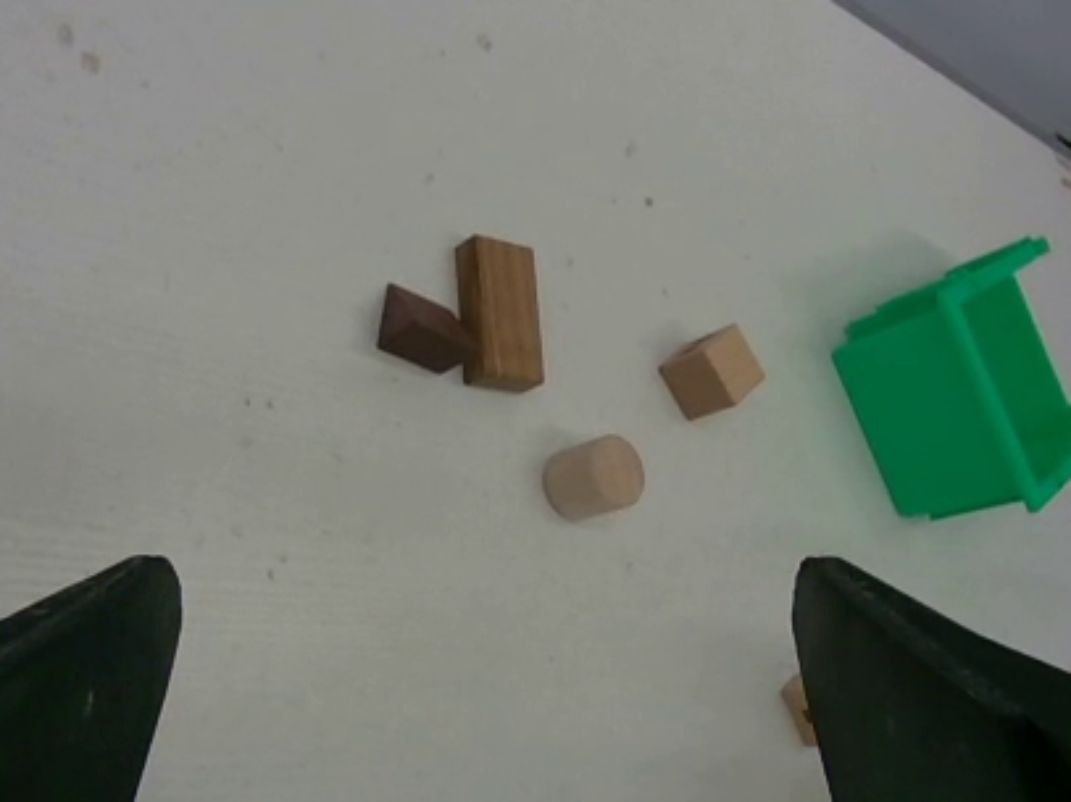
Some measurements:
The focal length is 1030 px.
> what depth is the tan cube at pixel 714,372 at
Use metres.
Roughly 0.454 m from the viewpoint.
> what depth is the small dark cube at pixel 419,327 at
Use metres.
Roughly 0.372 m from the viewpoint.
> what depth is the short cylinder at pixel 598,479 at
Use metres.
Roughly 0.396 m from the viewpoint.
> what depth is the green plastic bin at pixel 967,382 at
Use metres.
Roughly 0.512 m from the viewpoint.
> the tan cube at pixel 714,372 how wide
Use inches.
Something like 1.6 in.
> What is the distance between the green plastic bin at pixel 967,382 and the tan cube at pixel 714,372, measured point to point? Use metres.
Around 0.150 m.
